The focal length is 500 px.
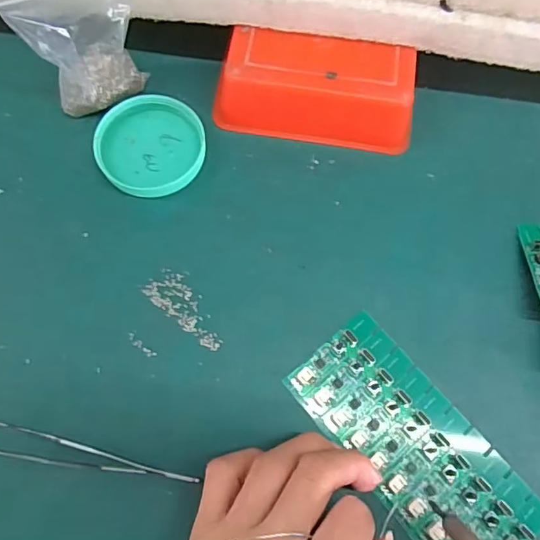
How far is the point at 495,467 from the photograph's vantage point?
26.2 cm

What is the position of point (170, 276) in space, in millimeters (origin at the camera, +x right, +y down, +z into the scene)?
(-58, 4, 291)

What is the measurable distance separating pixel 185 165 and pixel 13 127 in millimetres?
116

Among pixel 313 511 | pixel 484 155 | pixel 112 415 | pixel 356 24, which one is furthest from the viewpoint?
pixel 484 155

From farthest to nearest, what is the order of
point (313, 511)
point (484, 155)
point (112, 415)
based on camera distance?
point (484, 155), point (112, 415), point (313, 511)

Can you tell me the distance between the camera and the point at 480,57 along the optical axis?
0.303 metres

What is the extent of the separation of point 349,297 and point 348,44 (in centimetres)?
15.4

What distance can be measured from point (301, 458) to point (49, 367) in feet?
0.476

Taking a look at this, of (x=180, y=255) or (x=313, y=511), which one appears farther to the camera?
(x=180, y=255)

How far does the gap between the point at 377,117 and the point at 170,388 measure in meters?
0.197

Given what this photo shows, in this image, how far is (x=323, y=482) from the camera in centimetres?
22.0

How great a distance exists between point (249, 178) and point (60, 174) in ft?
0.388

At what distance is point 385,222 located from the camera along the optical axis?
1.016 ft

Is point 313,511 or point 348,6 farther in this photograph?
point 348,6

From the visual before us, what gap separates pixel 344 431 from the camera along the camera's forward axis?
266 mm

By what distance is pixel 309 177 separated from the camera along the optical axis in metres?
0.315

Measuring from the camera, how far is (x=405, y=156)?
321 mm

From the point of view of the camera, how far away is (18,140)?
318mm

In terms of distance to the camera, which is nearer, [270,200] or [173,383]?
[173,383]

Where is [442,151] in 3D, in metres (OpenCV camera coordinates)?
(0.113, -0.078, 0.321)

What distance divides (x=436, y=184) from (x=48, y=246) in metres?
0.243

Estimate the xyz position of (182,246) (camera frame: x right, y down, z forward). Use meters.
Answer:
(-0.052, -0.014, 0.299)

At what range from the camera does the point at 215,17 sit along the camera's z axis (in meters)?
0.299
